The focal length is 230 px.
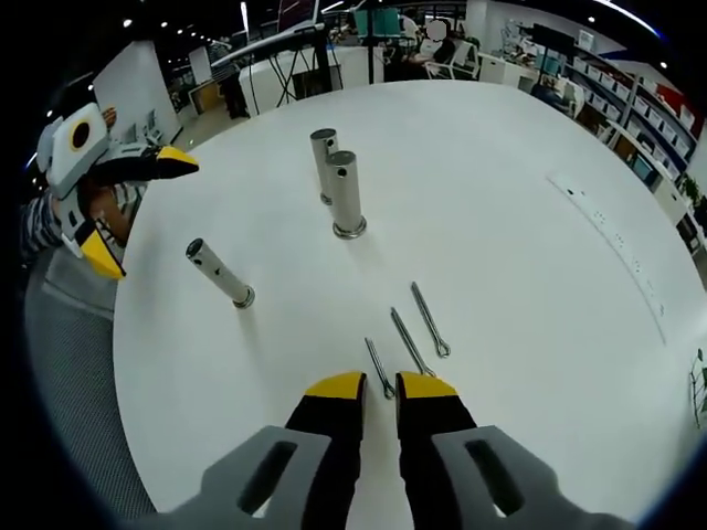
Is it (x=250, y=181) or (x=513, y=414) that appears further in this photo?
(x=250, y=181)

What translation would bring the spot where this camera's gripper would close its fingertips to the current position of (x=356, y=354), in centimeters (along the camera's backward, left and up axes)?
(-0.6, 1.0, 1.2)

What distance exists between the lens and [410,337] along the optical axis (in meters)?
0.135

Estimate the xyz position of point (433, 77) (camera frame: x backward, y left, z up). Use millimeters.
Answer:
(-1613, -636, 1849)

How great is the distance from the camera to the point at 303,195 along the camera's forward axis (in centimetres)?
20.8

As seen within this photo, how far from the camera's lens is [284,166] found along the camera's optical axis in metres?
0.241

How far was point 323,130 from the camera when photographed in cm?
15.2

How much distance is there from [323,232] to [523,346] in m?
0.169

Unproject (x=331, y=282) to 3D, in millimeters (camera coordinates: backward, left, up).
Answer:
(-158, 24, -8)

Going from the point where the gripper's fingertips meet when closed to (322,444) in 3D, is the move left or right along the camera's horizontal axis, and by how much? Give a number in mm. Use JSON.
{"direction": "left", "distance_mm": 17}

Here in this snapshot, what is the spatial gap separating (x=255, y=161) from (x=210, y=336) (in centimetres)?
22.5

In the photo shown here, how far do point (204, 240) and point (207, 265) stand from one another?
11.1 cm

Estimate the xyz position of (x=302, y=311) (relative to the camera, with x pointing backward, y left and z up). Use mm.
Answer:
(-147, 42, -27)

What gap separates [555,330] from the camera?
0.126 m

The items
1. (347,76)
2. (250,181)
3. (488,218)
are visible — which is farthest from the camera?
(347,76)

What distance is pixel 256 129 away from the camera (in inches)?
12.71

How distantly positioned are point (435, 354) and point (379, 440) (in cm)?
6.0

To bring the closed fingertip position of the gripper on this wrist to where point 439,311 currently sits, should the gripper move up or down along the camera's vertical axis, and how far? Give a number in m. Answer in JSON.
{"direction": "up", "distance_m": 0.036}

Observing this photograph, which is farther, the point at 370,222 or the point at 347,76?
the point at 347,76

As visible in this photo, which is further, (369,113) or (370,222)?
(369,113)

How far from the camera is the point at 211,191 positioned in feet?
0.766

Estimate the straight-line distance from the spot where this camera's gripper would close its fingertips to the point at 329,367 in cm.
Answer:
2.7

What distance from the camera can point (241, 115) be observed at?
242.3 cm

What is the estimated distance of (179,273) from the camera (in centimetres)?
17.1

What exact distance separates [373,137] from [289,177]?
0.394 feet

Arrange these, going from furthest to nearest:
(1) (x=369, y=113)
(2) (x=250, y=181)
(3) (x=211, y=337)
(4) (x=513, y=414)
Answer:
(1) (x=369, y=113) → (2) (x=250, y=181) → (3) (x=211, y=337) → (4) (x=513, y=414)

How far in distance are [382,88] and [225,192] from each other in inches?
16.13
